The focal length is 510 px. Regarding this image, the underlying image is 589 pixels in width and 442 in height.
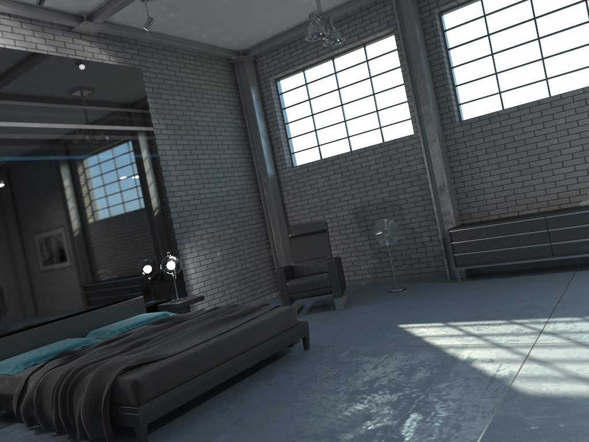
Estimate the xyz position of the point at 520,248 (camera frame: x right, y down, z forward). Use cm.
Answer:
(262, 32, 591)

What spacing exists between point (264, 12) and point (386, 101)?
2107mm

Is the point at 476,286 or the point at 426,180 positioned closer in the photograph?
the point at 476,286

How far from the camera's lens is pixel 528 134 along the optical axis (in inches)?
245

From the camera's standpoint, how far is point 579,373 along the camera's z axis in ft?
9.72

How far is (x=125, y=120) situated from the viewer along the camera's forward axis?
6286 millimetres

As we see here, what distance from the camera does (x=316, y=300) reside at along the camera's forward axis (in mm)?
7164

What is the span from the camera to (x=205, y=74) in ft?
25.7

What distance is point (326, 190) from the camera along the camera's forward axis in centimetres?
794

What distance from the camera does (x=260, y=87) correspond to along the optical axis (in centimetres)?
842

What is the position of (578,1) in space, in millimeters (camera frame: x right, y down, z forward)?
(3295, -2542, 5909)

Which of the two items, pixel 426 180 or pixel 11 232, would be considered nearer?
pixel 11 232

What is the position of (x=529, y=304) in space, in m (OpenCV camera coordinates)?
(2.16, 0.77, 4.70)

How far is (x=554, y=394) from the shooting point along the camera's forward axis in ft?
9.03

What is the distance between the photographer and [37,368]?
160 inches

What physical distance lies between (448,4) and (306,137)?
2840 mm

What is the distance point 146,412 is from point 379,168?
5.12 meters

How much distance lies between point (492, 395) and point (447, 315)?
2013 mm

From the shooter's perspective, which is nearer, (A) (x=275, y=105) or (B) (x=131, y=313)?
(B) (x=131, y=313)

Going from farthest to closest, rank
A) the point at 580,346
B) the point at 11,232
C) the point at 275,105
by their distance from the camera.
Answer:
the point at 275,105
the point at 11,232
the point at 580,346

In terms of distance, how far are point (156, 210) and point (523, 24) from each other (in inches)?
201

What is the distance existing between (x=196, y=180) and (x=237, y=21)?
2.27m

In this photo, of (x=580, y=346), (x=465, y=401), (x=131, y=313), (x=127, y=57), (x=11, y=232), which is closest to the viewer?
(x=465, y=401)
